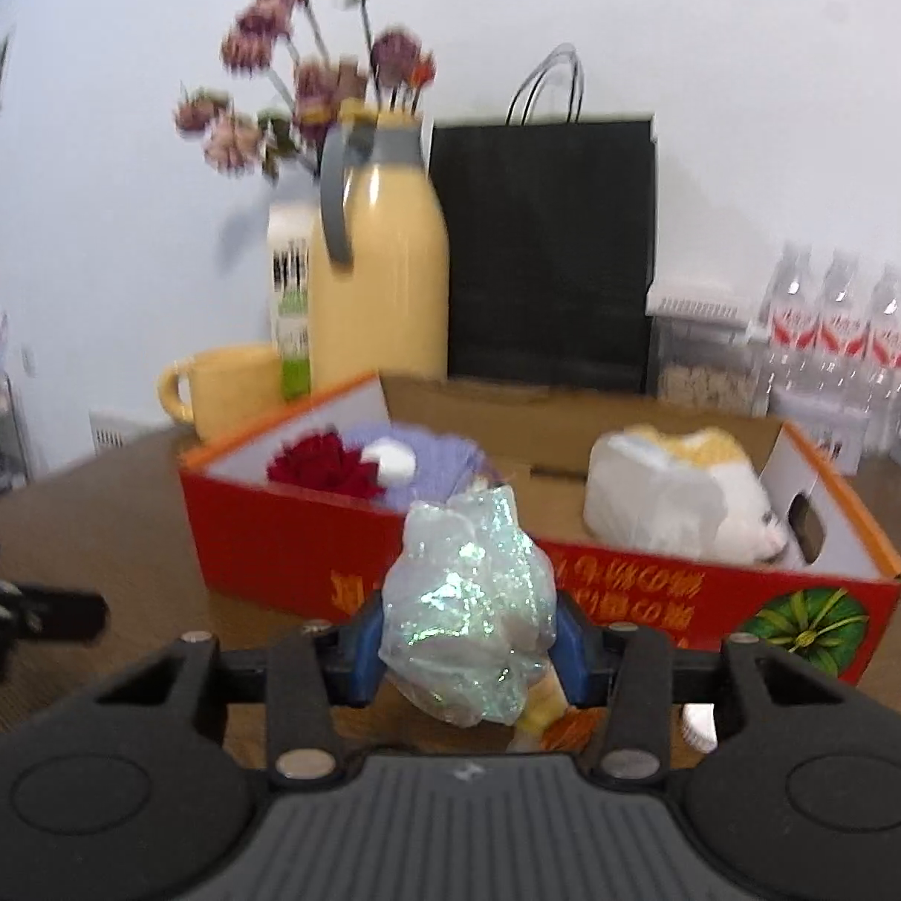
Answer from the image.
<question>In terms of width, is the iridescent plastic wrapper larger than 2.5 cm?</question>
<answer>Yes</answer>
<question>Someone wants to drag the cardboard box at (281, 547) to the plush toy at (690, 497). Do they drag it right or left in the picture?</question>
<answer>Right</answer>
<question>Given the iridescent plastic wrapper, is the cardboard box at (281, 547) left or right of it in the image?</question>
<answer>Left</answer>
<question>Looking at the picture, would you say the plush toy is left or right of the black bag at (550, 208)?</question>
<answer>Right</answer>
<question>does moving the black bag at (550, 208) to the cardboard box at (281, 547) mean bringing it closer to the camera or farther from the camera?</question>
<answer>Closer</answer>
